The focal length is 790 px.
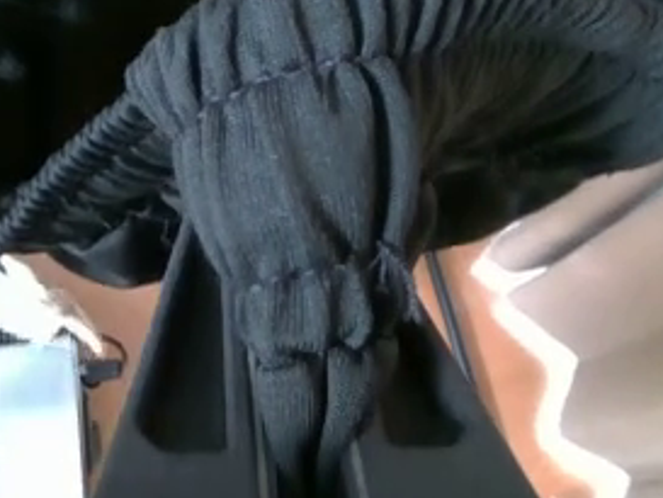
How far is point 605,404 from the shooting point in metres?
1.093

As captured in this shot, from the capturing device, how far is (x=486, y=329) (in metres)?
1.260

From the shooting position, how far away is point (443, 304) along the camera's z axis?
1256 millimetres

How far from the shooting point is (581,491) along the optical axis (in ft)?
3.956

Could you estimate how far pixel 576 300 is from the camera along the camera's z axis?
1104mm

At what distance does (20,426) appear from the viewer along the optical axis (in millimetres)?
844

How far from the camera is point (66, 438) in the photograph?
853 mm
